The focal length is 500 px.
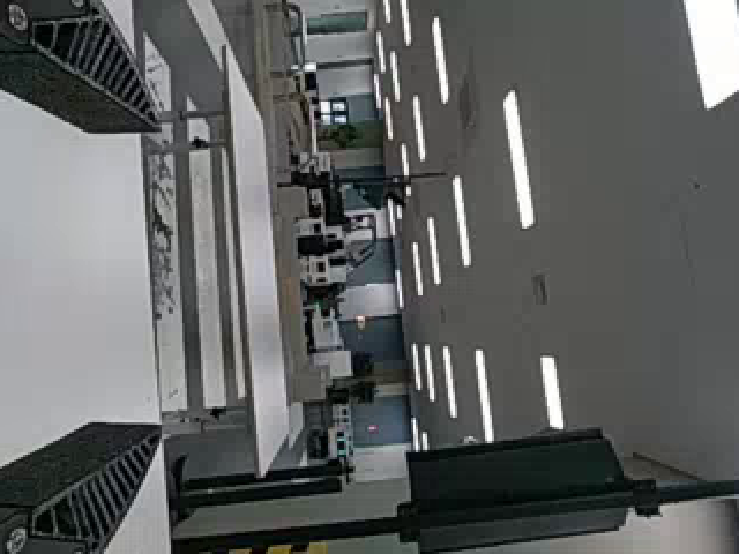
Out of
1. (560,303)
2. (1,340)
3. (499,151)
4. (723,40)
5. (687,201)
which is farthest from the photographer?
(499,151)

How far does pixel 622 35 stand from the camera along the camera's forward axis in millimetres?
2916

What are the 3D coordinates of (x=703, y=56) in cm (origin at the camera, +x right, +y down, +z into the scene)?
(147.9, -98.2, 228.3)

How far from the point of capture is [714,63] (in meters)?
2.218

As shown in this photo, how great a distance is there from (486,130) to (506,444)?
4490 mm

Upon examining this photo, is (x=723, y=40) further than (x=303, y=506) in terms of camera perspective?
No

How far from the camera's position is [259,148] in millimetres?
1802

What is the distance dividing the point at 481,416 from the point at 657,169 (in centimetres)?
494.6

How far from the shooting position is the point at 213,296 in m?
3.690

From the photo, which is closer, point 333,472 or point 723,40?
point 723,40

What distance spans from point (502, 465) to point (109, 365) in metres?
1.537

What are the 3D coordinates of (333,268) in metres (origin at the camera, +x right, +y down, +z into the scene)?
(-0.743, -0.165, 10.203)

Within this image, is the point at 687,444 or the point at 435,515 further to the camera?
the point at 687,444

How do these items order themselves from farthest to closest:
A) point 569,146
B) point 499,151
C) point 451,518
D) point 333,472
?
point 499,151
point 569,146
point 333,472
point 451,518

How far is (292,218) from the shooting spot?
7.716m

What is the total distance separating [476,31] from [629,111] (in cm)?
321.3

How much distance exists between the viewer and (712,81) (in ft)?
7.345

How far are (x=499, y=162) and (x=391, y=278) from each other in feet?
20.394

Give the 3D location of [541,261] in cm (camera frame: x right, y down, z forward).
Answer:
(148.6, -13.1, 443.2)

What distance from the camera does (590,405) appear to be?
375.2 centimetres

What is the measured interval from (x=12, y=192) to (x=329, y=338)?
9.707 m

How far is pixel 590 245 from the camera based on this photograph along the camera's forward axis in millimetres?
3549

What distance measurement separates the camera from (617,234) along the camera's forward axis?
3.173 meters
